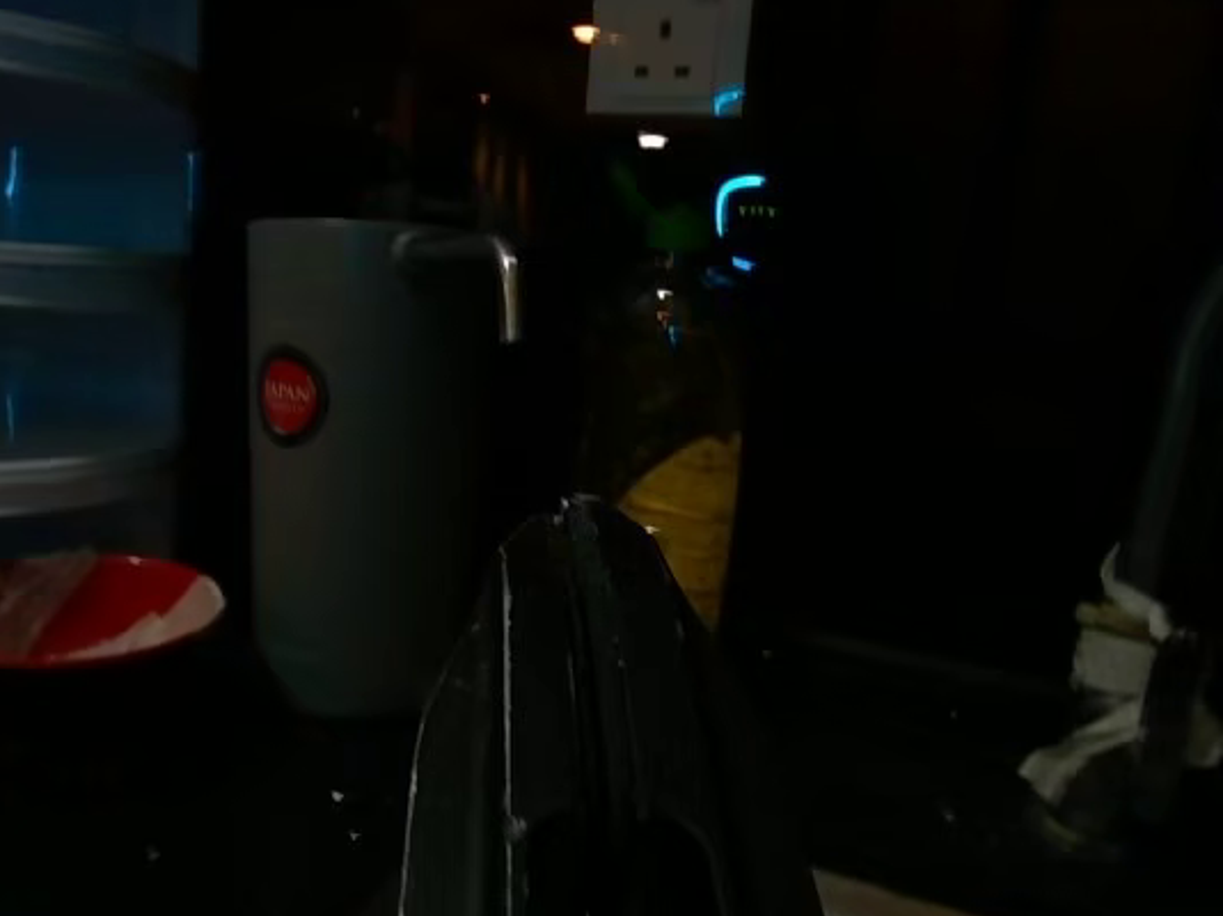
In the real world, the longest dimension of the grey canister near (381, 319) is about 240 millimetres.
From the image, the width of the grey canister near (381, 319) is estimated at 112 millimetres.
